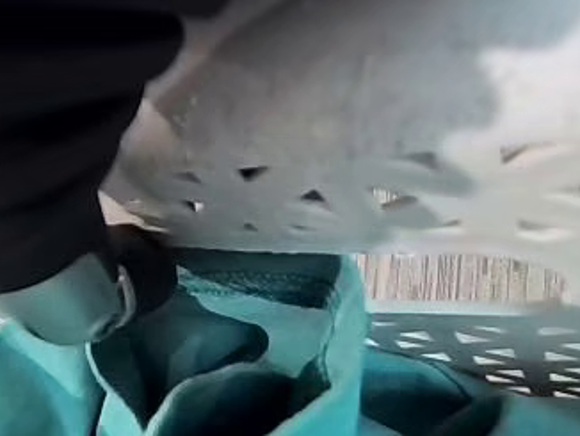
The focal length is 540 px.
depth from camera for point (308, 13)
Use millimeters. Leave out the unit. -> 67
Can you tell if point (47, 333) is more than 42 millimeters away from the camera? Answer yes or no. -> yes
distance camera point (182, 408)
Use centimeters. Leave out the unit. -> 9.7
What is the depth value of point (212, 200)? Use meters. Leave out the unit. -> 0.090
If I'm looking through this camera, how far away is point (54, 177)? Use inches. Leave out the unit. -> 2.6
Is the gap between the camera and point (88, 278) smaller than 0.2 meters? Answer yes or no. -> yes
